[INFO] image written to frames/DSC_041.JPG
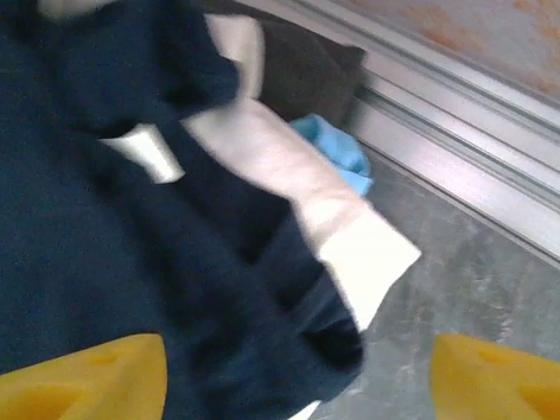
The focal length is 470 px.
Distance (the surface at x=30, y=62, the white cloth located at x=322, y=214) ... 124 millimeters
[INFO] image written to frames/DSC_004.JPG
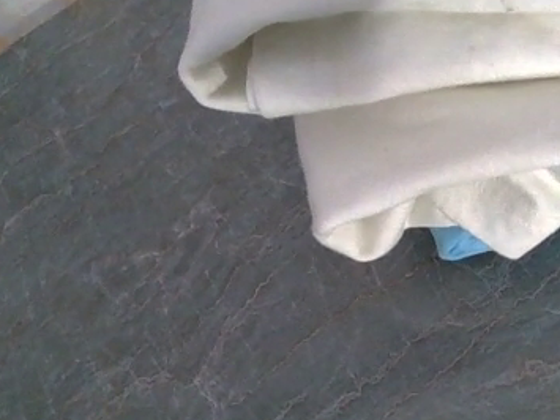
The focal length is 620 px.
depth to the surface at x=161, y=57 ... 381 millimeters
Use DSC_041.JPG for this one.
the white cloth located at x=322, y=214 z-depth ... 184 millimeters
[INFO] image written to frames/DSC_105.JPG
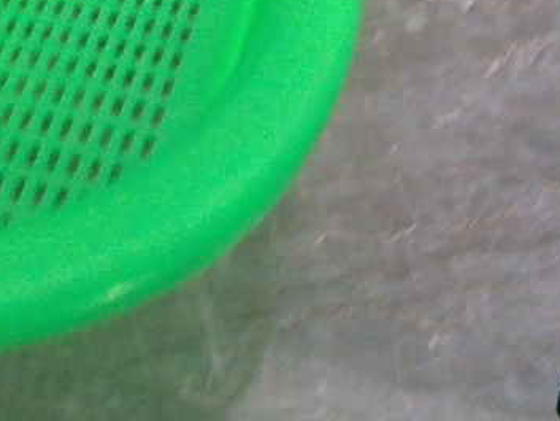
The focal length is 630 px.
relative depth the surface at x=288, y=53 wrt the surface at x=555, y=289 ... -91 millimeters
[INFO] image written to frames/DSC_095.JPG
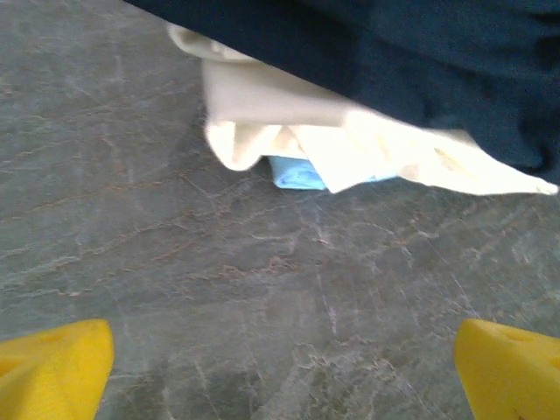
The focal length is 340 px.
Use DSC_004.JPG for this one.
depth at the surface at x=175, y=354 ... 289 millimeters
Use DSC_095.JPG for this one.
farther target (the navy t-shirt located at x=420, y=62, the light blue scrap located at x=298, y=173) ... The light blue scrap
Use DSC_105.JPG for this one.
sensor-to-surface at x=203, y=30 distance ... 212 millimeters
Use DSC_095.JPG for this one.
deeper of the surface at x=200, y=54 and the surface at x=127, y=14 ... The surface at x=127, y=14
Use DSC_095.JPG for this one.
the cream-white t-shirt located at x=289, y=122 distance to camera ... 134 millimeters
